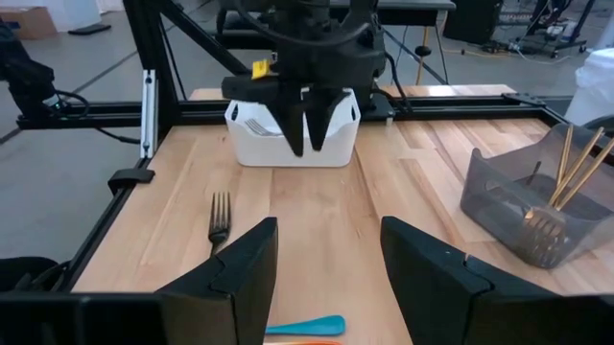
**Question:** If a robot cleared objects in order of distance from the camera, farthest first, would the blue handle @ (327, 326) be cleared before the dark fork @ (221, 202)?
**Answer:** no

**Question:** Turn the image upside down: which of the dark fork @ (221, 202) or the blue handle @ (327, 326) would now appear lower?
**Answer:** the dark fork

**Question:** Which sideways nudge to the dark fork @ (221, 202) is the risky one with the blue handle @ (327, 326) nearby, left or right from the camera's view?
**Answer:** right

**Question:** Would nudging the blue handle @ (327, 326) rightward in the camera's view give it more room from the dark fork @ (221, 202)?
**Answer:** yes

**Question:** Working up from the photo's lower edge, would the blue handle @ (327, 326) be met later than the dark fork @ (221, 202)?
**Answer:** no

